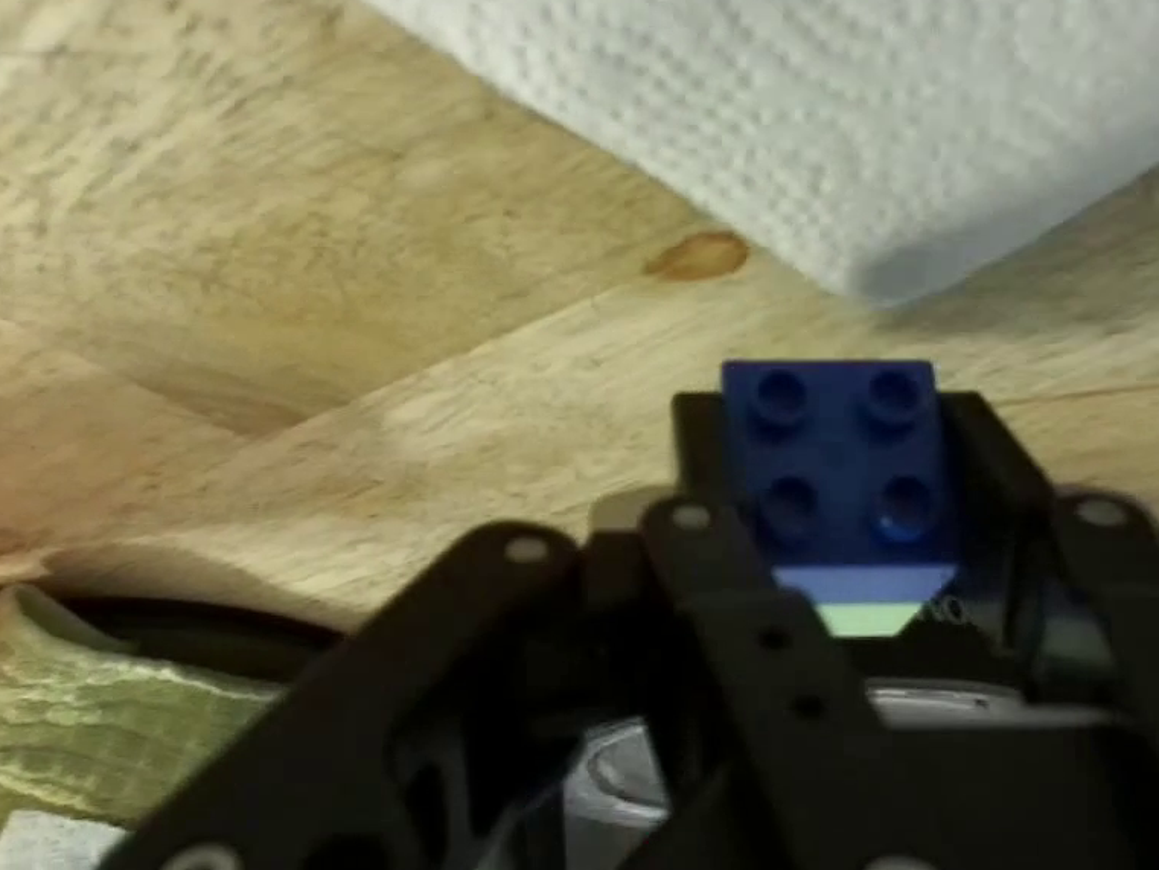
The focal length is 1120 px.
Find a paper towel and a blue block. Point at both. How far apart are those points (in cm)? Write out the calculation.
Paper towel: at (891, 2), depth ≈ 13.1 cm
Blue block: at (838, 459), depth ≈ 15.9 cm
Difference in the image plane ≈ 5.7 cm
Depth difference = 15.9 − 13.1 = 2.8 cm
Distance = √(difference in the image plane² + depth difference²) = √(5.7² + 2.8²) = 6.4 cm
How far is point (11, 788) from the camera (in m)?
0.295
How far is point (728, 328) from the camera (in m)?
0.200
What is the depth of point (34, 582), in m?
0.284
